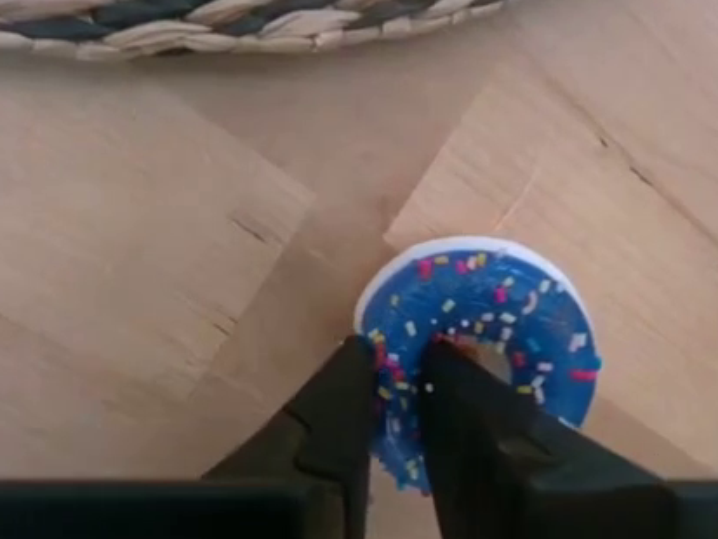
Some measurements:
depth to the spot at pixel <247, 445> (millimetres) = 63
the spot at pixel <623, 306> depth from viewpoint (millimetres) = 133
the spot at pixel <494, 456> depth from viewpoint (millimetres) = 65
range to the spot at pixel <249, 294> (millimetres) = 106
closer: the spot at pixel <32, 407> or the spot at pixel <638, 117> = spot at pixel <32, 407>
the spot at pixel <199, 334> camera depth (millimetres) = 105
